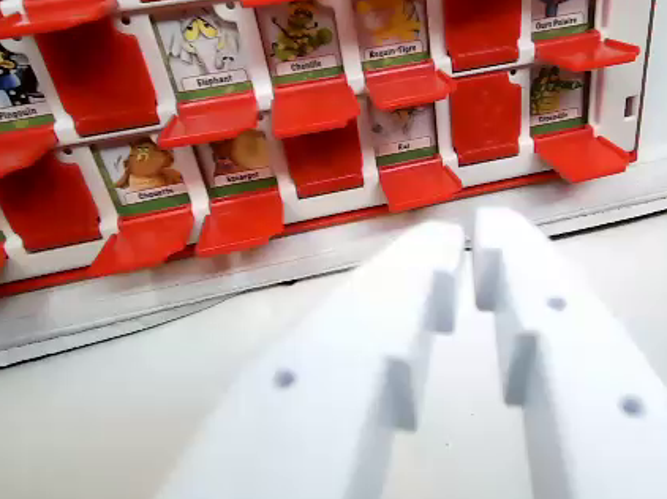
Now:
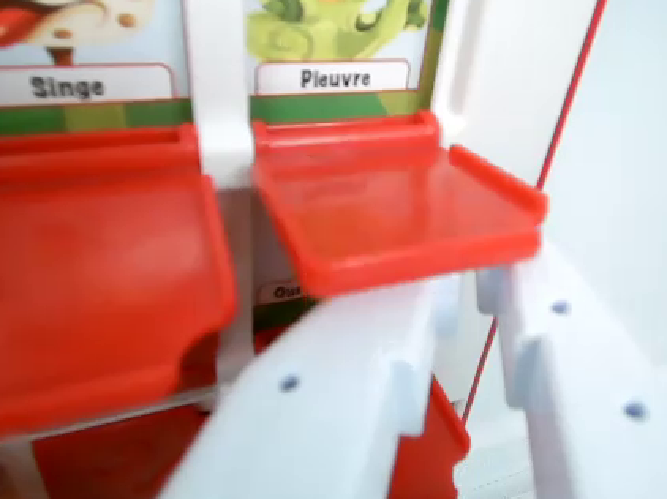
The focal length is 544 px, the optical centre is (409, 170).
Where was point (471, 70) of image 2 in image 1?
out of view
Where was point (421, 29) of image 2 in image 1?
out of view
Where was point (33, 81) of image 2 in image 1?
out of view
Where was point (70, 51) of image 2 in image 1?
out of view
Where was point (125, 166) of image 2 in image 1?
out of view
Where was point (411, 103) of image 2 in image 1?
out of view
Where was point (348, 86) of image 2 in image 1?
out of view
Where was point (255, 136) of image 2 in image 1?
out of view
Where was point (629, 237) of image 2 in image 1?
out of view
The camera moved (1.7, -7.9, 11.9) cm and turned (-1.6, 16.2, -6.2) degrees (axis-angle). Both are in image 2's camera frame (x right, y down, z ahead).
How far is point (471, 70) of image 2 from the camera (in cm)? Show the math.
In image 1: out of view, so can't triangulate
Estimated depth: about 7.2 cm
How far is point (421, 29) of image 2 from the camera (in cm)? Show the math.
In image 1: out of view, so can't triangulate
Estimated depth: about 7.5 cm
